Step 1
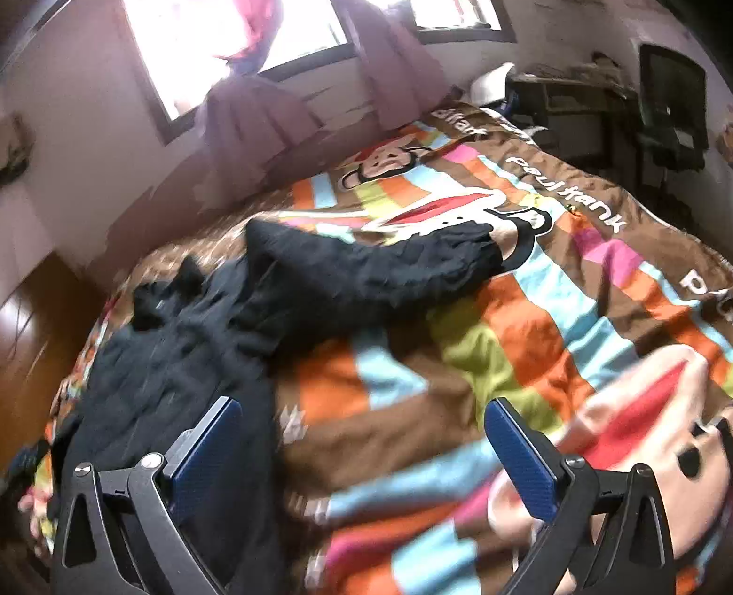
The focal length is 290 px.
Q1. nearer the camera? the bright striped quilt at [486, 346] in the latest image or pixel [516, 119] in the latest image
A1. The bright striped quilt at [486, 346] in the latest image.

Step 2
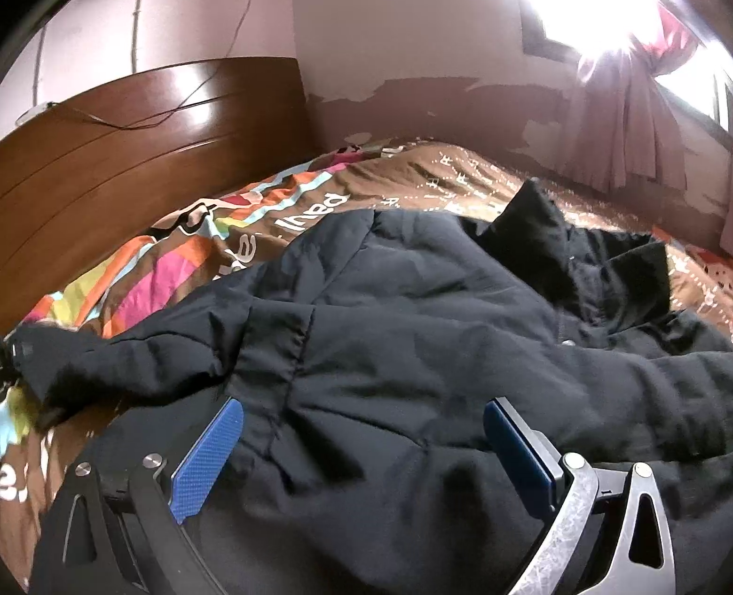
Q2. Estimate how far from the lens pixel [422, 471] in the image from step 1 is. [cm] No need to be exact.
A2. 22 centimetres.

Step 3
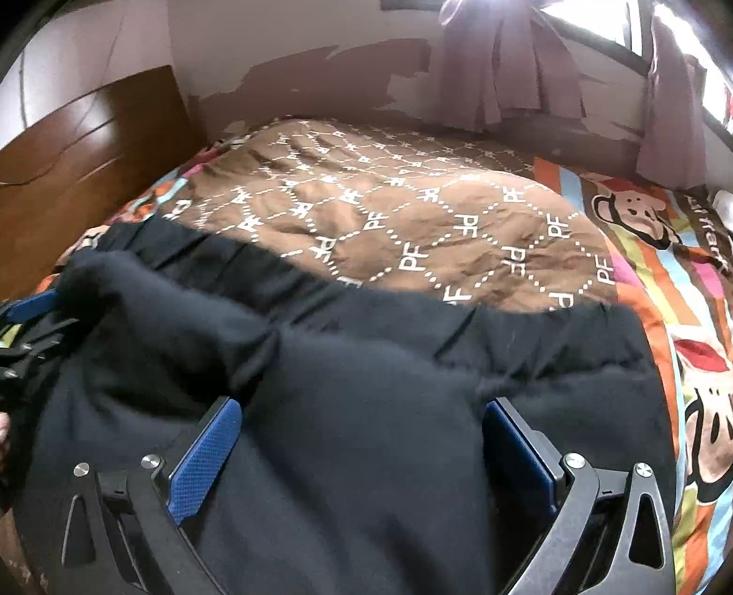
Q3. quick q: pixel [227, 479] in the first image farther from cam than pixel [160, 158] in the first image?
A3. Nope.

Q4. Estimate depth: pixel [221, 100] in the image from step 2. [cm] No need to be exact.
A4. 69 centimetres.

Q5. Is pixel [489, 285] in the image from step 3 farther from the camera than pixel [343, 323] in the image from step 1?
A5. Nope.

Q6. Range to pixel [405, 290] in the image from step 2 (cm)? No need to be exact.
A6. 19 centimetres.

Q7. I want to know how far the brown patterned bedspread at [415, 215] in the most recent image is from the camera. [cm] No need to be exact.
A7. 32 centimetres.

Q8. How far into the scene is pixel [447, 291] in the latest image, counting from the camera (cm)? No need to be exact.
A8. 26 centimetres.

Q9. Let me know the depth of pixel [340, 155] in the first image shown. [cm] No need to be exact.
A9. 115 centimetres.

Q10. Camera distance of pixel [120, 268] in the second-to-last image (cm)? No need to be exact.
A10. 40 centimetres.

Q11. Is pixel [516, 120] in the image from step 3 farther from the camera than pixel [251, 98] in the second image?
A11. Nope.

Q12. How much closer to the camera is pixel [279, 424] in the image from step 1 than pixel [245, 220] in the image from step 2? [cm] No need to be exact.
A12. 22 centimetres.

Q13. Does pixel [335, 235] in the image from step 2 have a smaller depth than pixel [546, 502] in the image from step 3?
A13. Nope.

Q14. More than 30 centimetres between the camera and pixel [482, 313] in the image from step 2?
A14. Nope.

